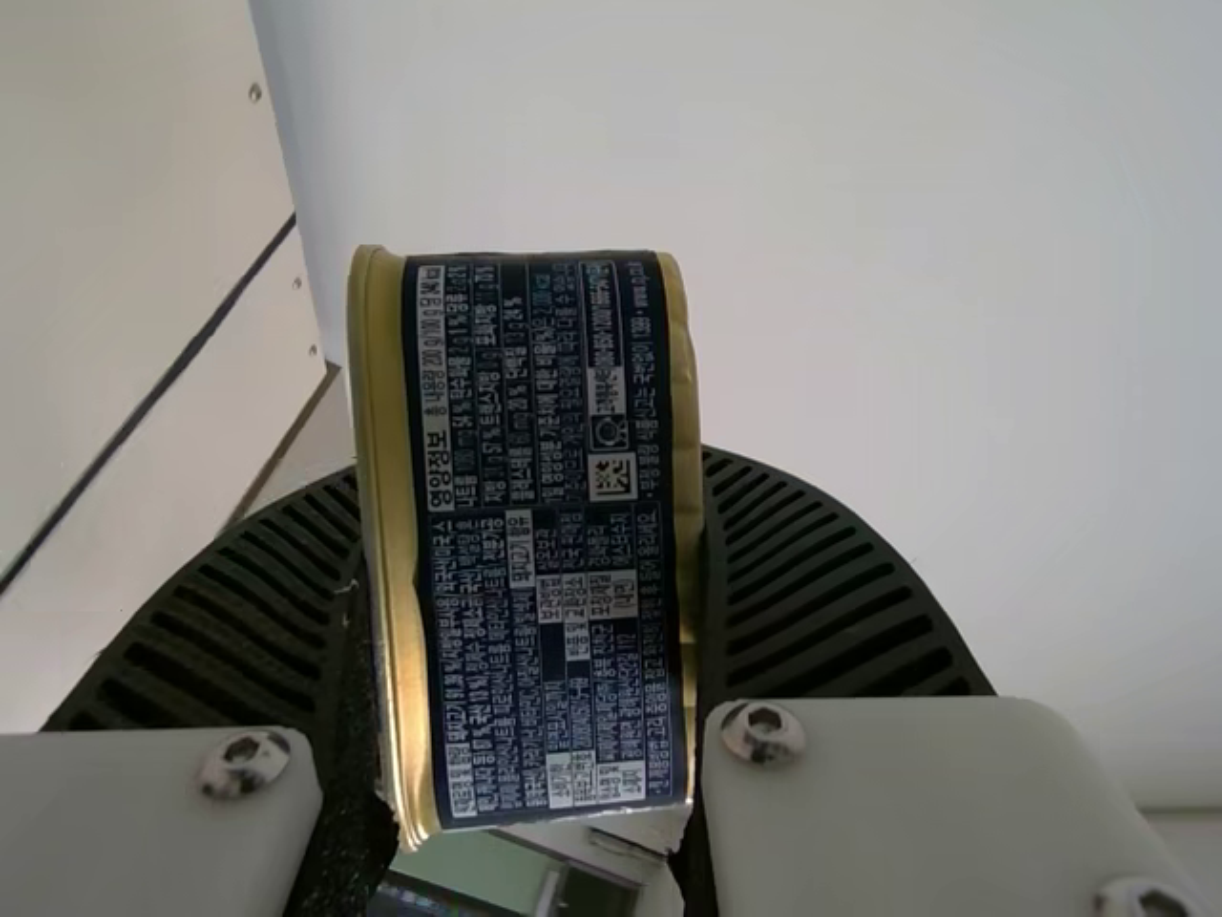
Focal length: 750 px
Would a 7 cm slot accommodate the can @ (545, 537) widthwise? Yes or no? yes
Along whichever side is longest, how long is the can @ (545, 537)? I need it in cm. Best guess, 8.1 cm.
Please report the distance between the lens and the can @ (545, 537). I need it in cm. 10.3 cm.
